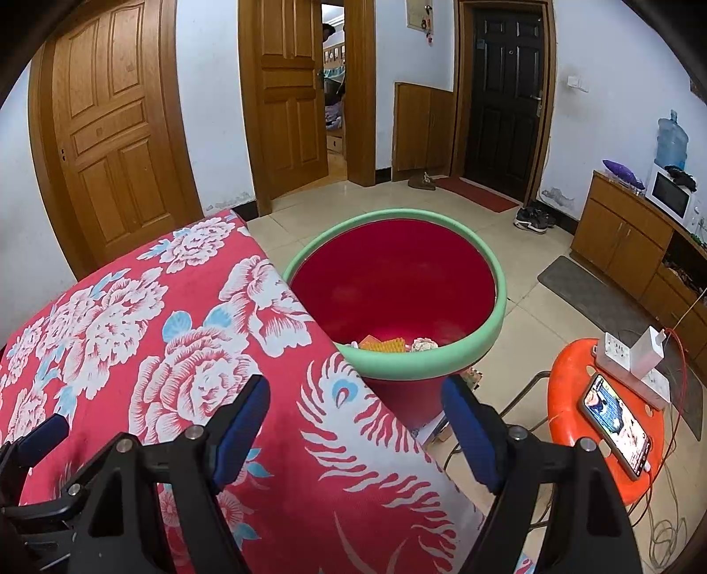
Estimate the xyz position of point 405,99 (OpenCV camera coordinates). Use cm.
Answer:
(40.4, -164.2, 164.2)

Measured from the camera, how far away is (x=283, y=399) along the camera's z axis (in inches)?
5.95

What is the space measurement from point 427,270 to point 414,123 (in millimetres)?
2108

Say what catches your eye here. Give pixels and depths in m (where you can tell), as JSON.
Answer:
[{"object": "orange stool", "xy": [570, 380], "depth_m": 0.263}, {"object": "phone", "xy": [616, 426]}, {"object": "trash", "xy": [389, 345]}]

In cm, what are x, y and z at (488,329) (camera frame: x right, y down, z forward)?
(11.3, 1.8, 20.8)

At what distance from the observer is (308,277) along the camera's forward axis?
336 millimetres

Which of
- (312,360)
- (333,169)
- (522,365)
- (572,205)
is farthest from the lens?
(333,169)

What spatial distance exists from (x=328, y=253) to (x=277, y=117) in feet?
6.00

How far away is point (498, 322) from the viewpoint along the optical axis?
0.706 feet

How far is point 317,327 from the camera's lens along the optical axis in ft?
0.64

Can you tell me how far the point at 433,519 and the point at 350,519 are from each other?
0.04 metres

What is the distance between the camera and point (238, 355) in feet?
0.58

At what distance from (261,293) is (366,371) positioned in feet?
0.36

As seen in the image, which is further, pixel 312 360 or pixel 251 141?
pixel 251 141

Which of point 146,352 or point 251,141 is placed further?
point 251,141

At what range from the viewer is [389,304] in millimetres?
444

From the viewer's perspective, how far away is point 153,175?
1.19m

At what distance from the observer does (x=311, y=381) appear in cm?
16.1
